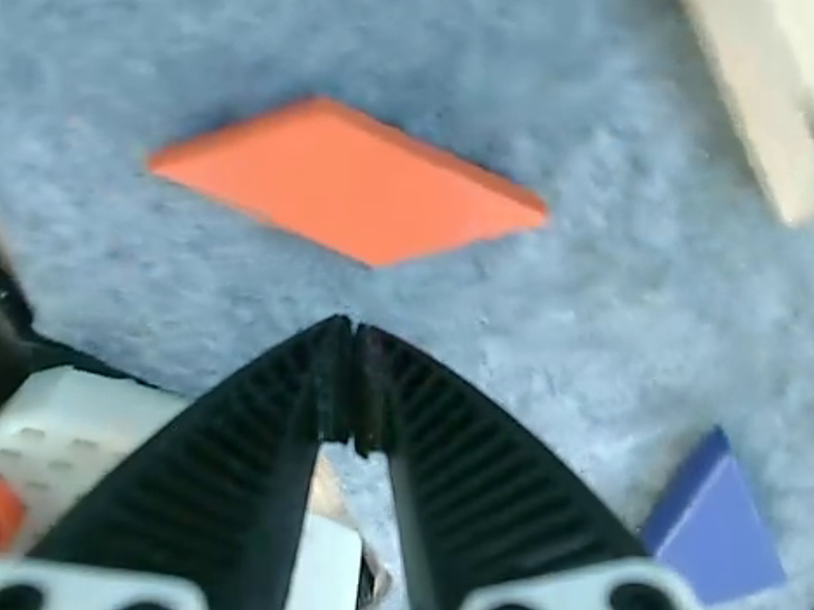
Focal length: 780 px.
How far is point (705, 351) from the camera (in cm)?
16.5
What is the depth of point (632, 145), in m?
0.15
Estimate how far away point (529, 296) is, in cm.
16.1
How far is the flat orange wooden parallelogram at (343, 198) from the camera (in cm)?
14.9
